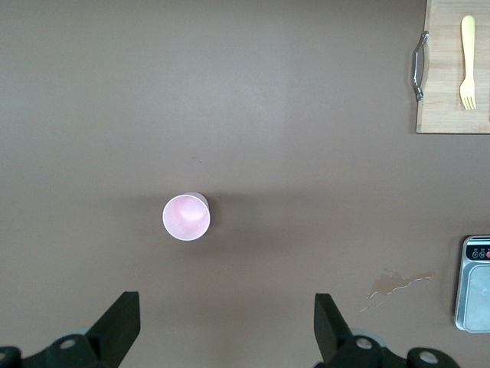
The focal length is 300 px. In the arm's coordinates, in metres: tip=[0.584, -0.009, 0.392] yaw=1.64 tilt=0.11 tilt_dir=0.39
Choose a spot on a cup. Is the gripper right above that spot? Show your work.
Cup: pixel (186, 216)
Going straight down, the gripper lands at: (234, 180)
Gap right in the image ≈ -0.092 m
Gap up in the image ≈ -0.065 m
Image right, in the arm's axes = (cos(yaw), sin(yaw)) = (cos(1.64), sin(1.64)) = (-0.069, 0.998)
Image up, in the arm's axes = (-sin(yaw), cos(yaw)) = (-0.998, -0.069)
Move = gap right × image right + gap up × image up = -0.092 × (-0.069, 0.998) + (-0.065) × (-0.998, -0.069) = (0.071, -0.087) m
Goal = tip + move = (0.584, -0.009) + (0.071, -0.087) = (0.655, -0.096) m
Length of the move = √(0.071² + (-0.087)²) = 0.112 m
Lined up (within 0.02 m)? 0.112 ≥ 0.02, so no
